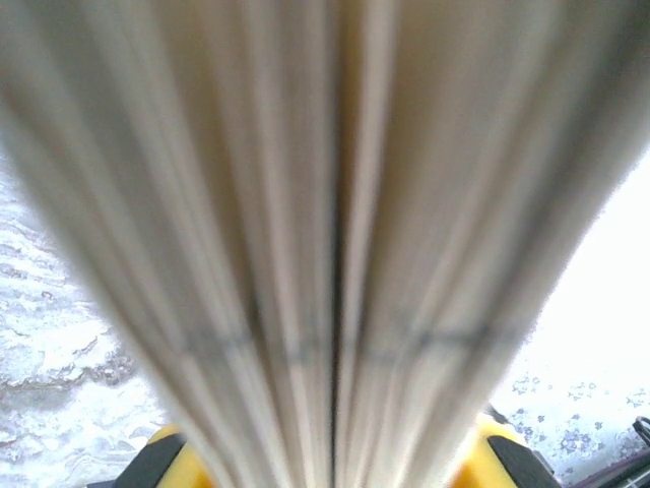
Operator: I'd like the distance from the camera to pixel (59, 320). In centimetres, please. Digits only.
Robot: 52.0
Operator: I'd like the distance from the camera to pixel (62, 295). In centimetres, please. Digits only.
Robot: 55.5
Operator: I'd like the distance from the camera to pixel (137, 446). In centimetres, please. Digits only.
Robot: 48.7
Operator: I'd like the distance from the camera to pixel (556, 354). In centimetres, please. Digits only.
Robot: 68.1
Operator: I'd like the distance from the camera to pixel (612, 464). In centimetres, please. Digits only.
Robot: 65.3
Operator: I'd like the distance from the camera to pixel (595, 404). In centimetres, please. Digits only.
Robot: 66.3
